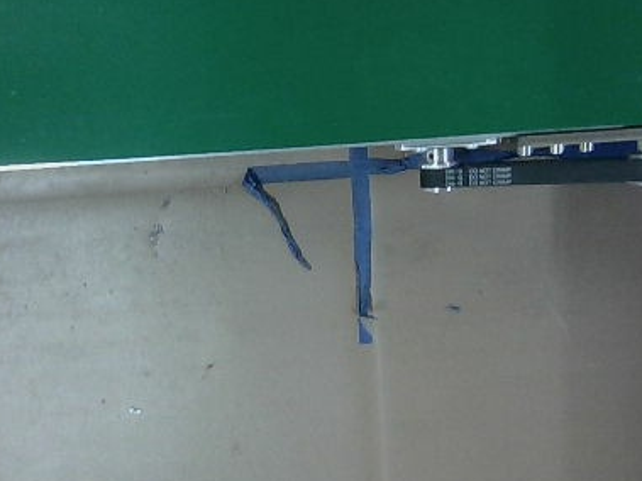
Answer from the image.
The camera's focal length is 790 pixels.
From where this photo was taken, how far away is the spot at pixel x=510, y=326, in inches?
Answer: 17.9 in
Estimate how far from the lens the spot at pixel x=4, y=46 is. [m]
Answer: 0.362 m
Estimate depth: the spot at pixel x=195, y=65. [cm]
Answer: 36.1 cm
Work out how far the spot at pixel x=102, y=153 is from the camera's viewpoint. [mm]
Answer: 368 mm
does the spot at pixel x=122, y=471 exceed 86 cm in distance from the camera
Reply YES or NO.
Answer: NO
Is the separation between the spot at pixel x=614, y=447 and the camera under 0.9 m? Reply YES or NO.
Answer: YES
